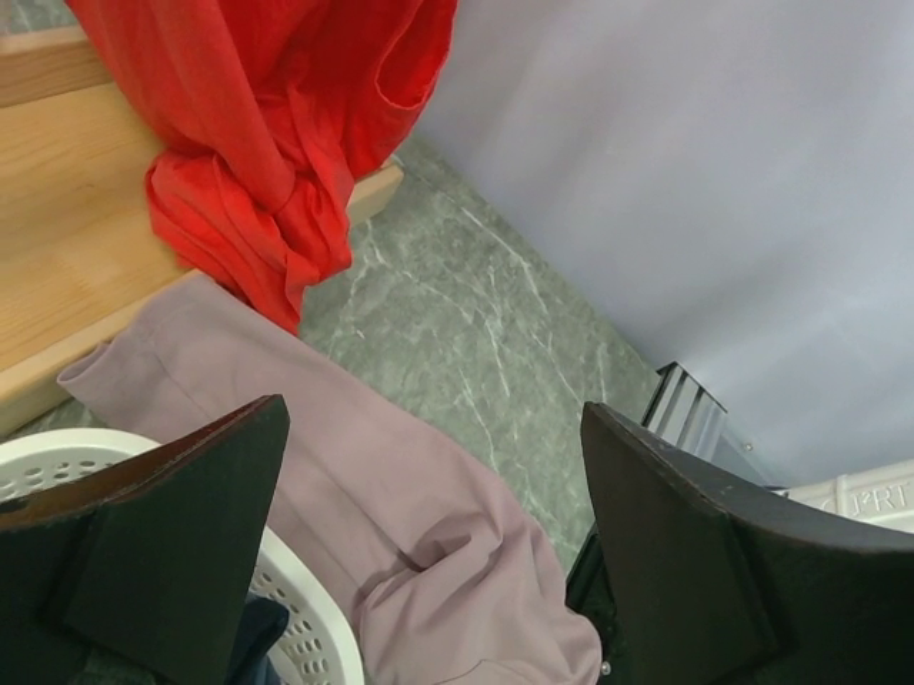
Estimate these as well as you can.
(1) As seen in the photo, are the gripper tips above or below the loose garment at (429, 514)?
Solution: above
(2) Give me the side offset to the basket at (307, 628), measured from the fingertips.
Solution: 0.075 m left
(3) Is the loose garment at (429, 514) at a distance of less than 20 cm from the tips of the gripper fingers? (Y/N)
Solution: N
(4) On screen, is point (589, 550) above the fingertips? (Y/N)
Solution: N
